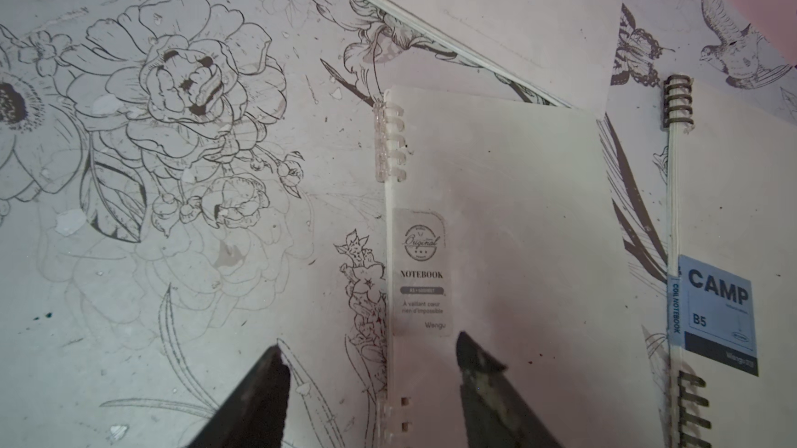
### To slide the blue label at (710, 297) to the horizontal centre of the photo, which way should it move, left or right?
left

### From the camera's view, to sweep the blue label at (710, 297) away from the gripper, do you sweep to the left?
no

